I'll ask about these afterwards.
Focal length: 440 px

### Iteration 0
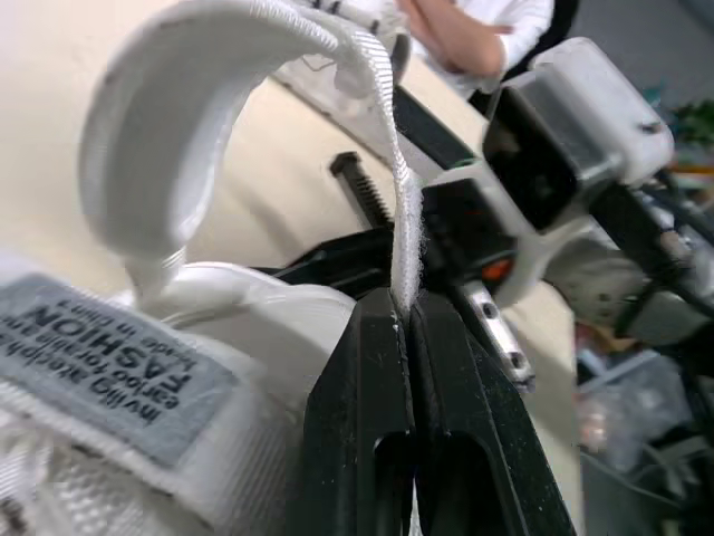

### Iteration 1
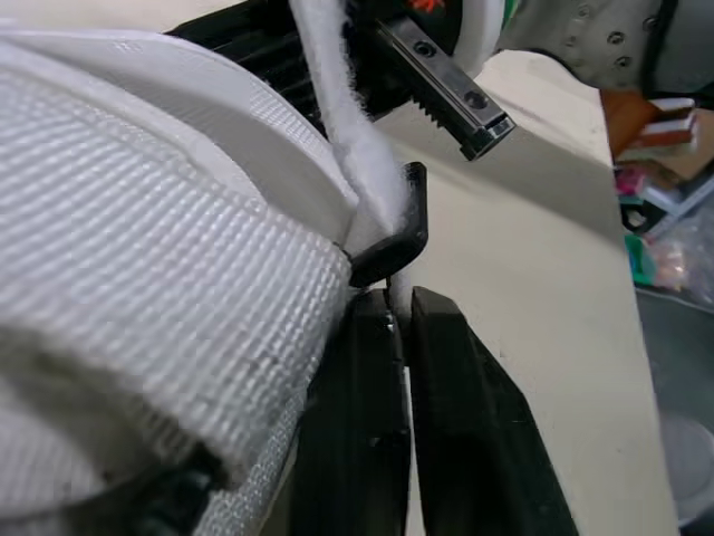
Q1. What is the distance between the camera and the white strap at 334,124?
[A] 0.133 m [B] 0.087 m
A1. B

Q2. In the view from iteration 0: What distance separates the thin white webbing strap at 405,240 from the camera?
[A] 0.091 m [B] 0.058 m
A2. A

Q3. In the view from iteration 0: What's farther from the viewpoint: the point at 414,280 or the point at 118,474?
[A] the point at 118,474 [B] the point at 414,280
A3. B

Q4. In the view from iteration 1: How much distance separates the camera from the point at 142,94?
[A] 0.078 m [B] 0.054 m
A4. A

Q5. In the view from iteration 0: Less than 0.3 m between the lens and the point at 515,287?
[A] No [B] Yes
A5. B

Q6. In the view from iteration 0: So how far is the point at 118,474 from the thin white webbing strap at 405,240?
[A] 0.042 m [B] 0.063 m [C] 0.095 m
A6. B

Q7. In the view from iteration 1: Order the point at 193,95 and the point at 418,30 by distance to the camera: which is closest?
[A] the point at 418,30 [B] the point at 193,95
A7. B

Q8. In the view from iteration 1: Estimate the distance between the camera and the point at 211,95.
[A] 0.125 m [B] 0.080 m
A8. B

